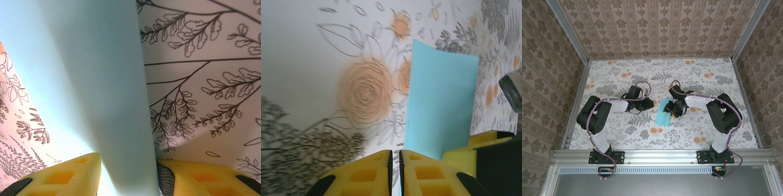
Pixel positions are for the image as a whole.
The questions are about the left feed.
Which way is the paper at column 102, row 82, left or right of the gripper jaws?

left

